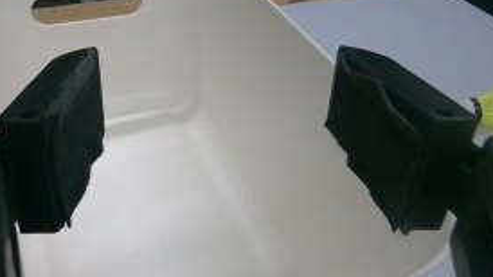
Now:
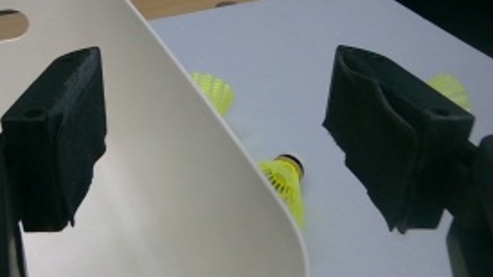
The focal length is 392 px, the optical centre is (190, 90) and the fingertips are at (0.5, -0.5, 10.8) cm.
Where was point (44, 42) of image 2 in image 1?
[152, 20]
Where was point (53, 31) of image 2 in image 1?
[161, 10]
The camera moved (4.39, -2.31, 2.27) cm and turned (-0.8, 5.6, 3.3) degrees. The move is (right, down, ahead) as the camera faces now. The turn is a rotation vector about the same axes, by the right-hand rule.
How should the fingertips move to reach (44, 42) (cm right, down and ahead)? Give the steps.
Same point in image 1: (152, 20)
Lens distortion: small
With the camera's turn undone = (152, 20) rotated by (0.8, -5.6, -3.3) degrees = (108, 17)
Disparity in x = 108 - 44 = 64 px
Pixels from centre = 108 - 190 = -82 px
Depth = (focal length * move right - pixels from centre * move ahead) / disparity = (392 * 4.39 - (-82) * 2.27) / 64 = (1720.88 - (-186.14)) / 64 = 1907.02 / 64 = 29.8 cm
Right of the camera = (x - centre x) * depth / focal length = (44 - 190) * 29.8 / 392 = -11.1 cm
Down from the camera = (y - centre y) * depth / focal length = (42 - 90) * 29.8 / 392 = -3.6 cm
Offset = (right, down, depth) - fingertips = (-11.1, -3.6, 29.8) - (0.5, -0.5, 10.8) = (-11.6, -3.1, 19.0) cm
If I closed now, would that point be between the fingertips? no
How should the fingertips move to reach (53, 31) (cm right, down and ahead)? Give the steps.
Same point in image 1: (161, 10)
Lens distortion: small
With the camera's turn undone = (161, 10) rotated by (0.8, -5.6, -3.3) degrees = (117, 6)
Disparity in x = 117 - 53 = 64 px
Pixels from centre = 117 - 190 = -73 px
Depth = (focal length * move right - pixels from centre * move ahead) / disparity = (392 * 4.39 - (-73) * 2.27) / 64 = (1720.88 - (-165.71)) / 64 = 1886.59 / 64 = 29.5 cm
Right of the camera = (x - centre x) * depth / focal length = (53 - 190) * 29.5 / 392 = -10.3 cm
Down from the camera = (y - centre y) * depth / focal length = (31 - 90) * 29.5 / 392 = -4.4 cm
Offset = (right, down, depth) - fingertips = (-10.3, -4.4, 29.5) - (0.5, -0.5, 10.8) = (-10.8, -3.9, 18.7) cm
If I closed now, would that point be between the fingertips? no
